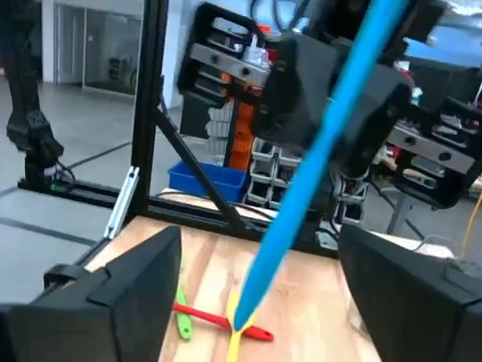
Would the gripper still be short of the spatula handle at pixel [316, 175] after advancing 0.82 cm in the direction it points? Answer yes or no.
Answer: Yes
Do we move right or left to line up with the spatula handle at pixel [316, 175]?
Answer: right
